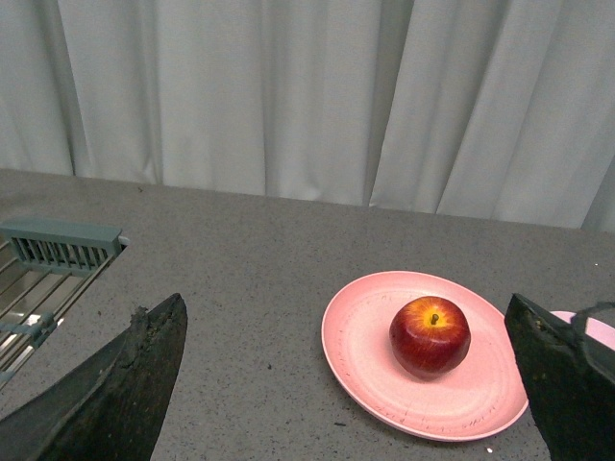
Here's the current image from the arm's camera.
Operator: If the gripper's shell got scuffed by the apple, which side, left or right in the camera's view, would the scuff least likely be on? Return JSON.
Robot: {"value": "left"}
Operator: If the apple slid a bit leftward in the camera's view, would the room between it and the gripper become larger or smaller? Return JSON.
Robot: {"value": "smaller"}
